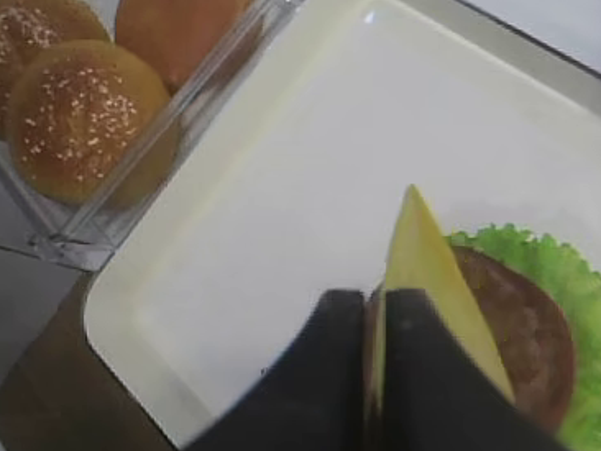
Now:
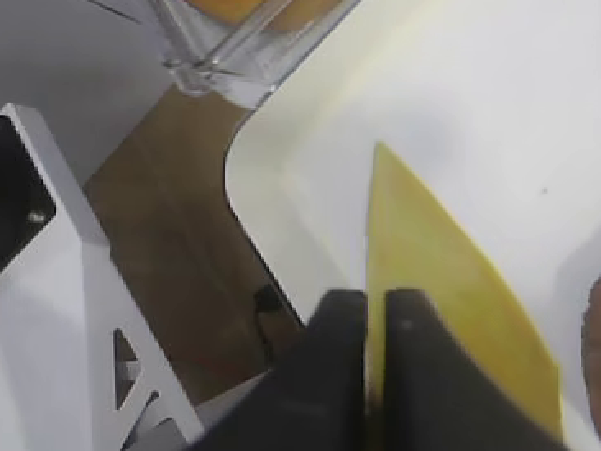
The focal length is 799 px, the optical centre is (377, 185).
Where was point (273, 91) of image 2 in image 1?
[117, 250]
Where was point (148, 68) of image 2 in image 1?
[31, 295]
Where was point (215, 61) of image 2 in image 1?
[67, 233]
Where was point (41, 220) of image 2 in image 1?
out of view
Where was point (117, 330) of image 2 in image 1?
out of view
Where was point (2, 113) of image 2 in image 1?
out of view
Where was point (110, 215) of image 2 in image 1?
out of view
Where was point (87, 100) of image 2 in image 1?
out of view
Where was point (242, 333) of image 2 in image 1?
out of view
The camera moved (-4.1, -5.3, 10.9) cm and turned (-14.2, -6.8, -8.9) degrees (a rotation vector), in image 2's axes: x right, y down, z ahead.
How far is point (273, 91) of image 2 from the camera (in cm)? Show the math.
Same point in image 1: (117, 250)
Lens distortion: small
Corrected for the turn = (117, 250) rotated by (14.2, 6.8, 8.9) degrees = (224, 19)
Disparity in y = 19 - 91 = -72 px
Pixels from centre = 19 - 185 = -166 px
Depth = (focal length * move down - pixels from centre * move ahead) / disparity = (799 * (-5.3) - (-166) * 10.9) / (-72) = (-4234.7 - (-1809.4)) / (-72) = -2425.3 / (-72) = 33.7 cm
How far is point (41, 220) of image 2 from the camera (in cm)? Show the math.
Same point in image 1: out of view, so can't triangulate
Depth: about 47.5 cm
